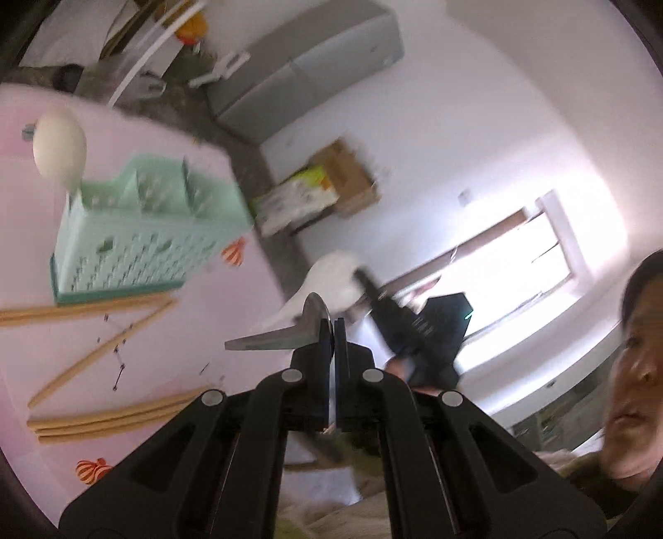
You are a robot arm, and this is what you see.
From this vantage point, how far off is the cardboard box located at [344, 174]?
=> Around 1.64m
From this vantage point, how far off is the mint green utensil caddy located at [136, 232]?
=> Around 0.15m
How far does the camera sit from the pink table located at [174, 315]?
=> Around 0.26m
How far is the spot at [518, 294] from me, looking through this camera?
=> Around 2.10m
